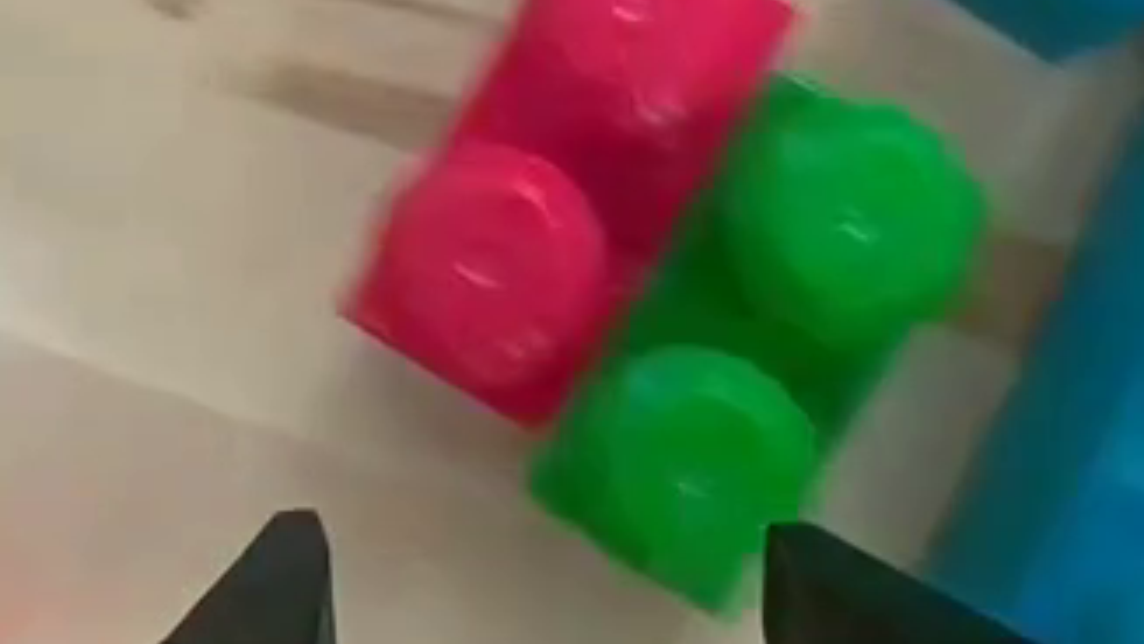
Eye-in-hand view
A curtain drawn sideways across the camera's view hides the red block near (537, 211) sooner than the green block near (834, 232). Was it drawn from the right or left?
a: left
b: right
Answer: a: left
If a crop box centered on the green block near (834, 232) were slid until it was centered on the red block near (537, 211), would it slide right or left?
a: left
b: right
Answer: a: left
